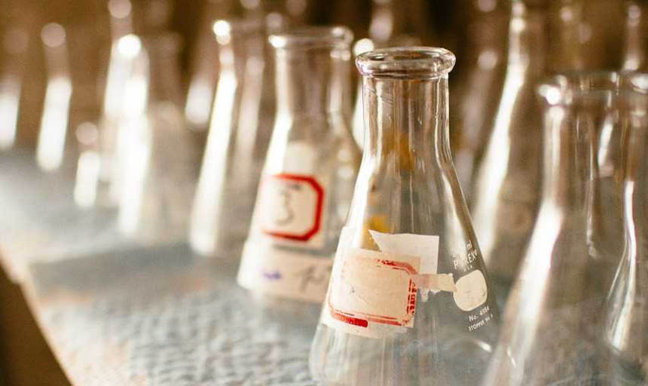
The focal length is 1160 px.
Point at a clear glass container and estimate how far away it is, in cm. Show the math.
Location: (301, 178)
Edge pixels: (285, 327), (322, 29)
Apparent size = sqrt((322 - 285)^2 + (327 - 29)^2) = 300 px
Real size ≈ 13.8 cm
Depth = focal length * real size / apparent size = 1160 * 13.8 / 300 = 53.4 cm
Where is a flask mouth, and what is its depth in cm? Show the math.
Location: (406, 62)
Edge pixels: (356, 63), (454, 61)
Apparent size = sqrt((454 - 356)^2 + (63 - 61)^2) = 98 px
Real size ≈ 3.6 cm
Depth = focal length * real size / apparent size = 1160 * 3.6 / 98 = 42.6 cm
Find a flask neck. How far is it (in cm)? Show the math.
Location: (567, 163)
Edge pixels: (562, 105), (570, 214)
Apparent size = sqrt((570 - 562)^2 + (214 - 105)^2) = 109 px
Real size ≈ 4.0 cm
Depth = focal length * real size / apparent size = 1160 * 4.0 / 109 = 42.6 cm
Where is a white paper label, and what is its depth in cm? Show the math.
Location: (383, 283)
Edge pixels: (322, 320), (437, 249)
Apparent size = sqrt((437 - 322)^2 + (320 - 249)^2) = 135 px
Real size ≈ 4.9 cm
Depth = focal length * real size / apparent size = 1160 * 4.9 / 135 = 42.1 cm
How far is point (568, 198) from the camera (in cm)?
42.4
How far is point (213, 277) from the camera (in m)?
0.640
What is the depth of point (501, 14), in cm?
65.9
